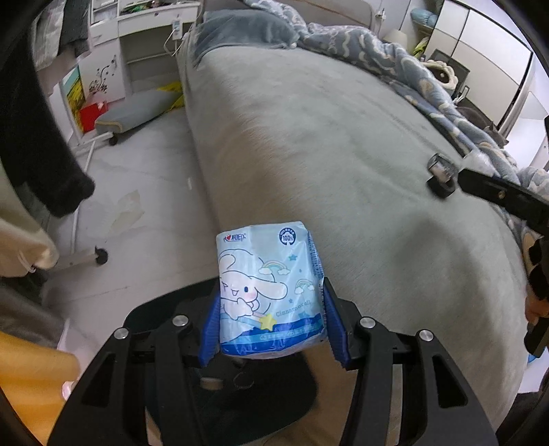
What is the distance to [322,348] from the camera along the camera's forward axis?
176mm

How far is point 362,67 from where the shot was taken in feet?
2.152

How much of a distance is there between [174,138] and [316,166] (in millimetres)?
886

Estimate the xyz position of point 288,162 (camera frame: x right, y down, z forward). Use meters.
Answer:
(0.017, -0.069, 0.217)

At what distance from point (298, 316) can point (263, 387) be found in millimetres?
437

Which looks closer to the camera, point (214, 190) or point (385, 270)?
point (385, 270)

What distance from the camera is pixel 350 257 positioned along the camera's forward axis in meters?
0.161

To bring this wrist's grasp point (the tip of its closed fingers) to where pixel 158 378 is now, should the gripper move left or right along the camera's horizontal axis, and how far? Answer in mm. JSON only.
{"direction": "left", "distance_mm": 35}

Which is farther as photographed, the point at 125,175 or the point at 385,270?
the point at 125,175

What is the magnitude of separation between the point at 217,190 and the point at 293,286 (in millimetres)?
370

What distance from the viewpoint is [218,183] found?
418 mm

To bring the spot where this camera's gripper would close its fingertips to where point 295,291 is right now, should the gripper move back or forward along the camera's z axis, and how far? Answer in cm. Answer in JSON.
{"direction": "back", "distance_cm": 2.1}

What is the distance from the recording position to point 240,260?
0.115 meters

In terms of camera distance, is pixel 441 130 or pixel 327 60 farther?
pixel 327 60

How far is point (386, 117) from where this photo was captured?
1.013 ft

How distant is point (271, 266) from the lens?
0.116m

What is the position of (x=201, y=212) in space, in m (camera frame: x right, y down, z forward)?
(-0.230, -0.046, 0.655)

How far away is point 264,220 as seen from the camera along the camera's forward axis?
0.245 m

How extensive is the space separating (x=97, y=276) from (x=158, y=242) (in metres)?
0.242

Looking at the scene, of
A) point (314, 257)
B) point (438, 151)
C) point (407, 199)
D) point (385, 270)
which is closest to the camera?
point (314, 257)

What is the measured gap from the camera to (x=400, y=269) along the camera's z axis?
5.72 inches

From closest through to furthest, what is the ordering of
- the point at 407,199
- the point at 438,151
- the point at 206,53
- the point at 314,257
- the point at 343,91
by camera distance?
1. the point at 314,257
2. the point at 407,199
3. the point at 438,151
4. the point at 343,91
5. the point at 206,53

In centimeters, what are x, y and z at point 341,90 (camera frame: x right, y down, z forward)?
(13.7, -27.1, 33.9)

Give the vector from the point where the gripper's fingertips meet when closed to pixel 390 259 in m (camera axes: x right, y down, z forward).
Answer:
(0.096, -0.009, 0.020)

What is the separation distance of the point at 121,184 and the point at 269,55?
27.34 inches

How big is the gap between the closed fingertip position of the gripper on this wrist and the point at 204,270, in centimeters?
47.4

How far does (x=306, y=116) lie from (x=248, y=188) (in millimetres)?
126
